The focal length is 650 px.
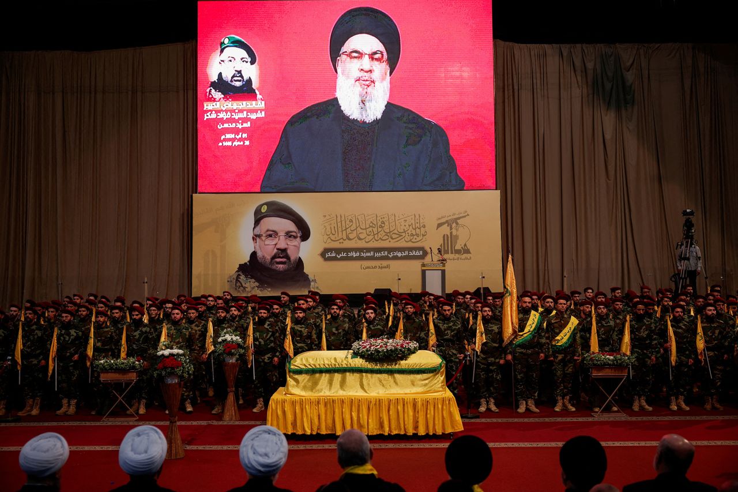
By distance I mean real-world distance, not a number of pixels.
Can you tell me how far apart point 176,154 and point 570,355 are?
11.9 meters

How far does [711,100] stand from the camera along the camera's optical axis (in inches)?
694

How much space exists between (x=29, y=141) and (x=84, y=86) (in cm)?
211

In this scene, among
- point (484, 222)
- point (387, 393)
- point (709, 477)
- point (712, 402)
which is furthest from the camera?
point (484, 222)

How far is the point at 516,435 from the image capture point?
316 inches

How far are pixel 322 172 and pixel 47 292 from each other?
8.02m

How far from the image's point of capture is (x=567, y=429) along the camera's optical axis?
27.3 feet

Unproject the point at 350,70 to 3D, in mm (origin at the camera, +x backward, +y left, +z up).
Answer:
(-16656, 464, 4489)

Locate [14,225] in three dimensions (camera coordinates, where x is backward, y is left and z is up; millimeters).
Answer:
(-17688, 9603, 547)

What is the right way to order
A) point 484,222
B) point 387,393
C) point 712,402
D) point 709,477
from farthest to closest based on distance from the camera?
point 484,222
point 712,402
point 387,393
point 709,477

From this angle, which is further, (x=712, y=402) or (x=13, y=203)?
(x=13, y=203)

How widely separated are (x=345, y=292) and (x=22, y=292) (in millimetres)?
8886

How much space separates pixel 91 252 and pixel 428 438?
1274 cm

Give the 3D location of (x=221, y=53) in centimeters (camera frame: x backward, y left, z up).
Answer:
(-1659, 376, 490)

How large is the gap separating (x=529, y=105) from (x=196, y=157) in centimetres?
903

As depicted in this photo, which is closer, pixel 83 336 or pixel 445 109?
pixel 83 336

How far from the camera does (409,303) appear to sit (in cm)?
1043

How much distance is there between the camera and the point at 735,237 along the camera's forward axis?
17312 mm

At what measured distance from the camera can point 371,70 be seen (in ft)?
54.6

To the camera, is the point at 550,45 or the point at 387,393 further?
the point at 550,45

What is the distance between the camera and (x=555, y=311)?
10.3 metres

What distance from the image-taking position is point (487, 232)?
611 inches

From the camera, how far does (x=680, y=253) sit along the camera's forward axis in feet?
47.2
